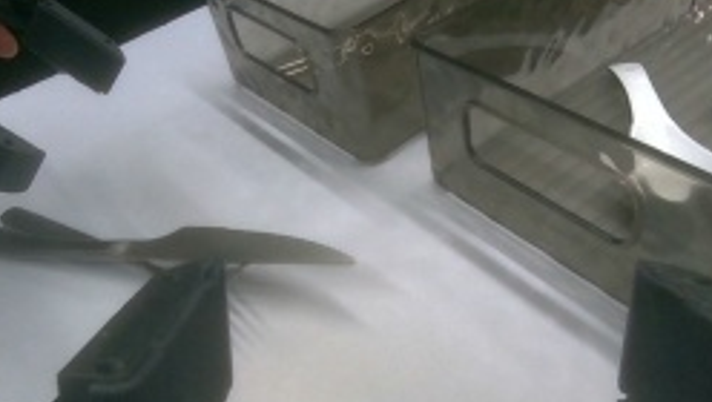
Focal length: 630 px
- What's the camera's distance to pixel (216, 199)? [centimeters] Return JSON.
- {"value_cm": 33.6}
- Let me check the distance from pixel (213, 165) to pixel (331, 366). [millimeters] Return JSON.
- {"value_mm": 163}
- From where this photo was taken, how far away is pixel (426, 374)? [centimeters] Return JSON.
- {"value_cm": 23.0}
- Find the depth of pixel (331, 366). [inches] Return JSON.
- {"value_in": 9.5}
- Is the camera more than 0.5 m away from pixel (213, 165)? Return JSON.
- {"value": false}
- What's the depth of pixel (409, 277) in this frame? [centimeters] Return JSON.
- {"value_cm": 26.9}
